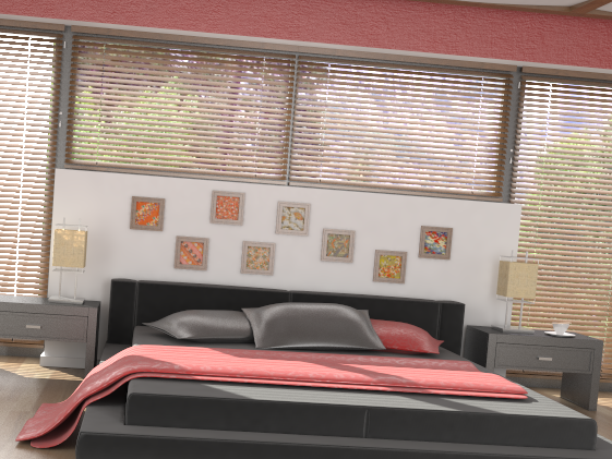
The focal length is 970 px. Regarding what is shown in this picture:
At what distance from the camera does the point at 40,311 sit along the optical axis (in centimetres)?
531

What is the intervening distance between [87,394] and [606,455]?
206 centimetres

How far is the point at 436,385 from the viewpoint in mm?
4138

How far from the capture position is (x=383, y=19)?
615 centimetres

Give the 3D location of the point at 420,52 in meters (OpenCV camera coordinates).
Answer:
(0.71, -1.10, 6.22)

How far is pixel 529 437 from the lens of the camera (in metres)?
3.83

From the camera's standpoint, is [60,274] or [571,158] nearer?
[60,274]

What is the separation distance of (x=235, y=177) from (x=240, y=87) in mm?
573

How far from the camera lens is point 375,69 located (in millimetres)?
6332

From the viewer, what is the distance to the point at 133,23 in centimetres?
589

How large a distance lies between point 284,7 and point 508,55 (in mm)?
1454

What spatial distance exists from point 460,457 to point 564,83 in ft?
12.0

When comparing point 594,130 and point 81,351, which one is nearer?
point 81,351

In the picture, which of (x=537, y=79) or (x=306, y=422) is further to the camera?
(x=537, y=79)

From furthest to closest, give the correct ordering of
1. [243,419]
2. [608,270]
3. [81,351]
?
[608,270], [81,351], [243,419]

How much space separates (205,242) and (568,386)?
243 centimetres

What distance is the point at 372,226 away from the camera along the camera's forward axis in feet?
19.9

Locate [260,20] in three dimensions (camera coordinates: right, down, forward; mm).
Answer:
(-286, -1283, 6018)

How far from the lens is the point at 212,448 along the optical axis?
3.47 m

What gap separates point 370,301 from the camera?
19.3ft

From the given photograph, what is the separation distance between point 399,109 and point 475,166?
0.64 m

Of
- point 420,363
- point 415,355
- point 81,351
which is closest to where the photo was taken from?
point 420,363

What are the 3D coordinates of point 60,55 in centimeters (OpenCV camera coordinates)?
(-154, -109, 602)
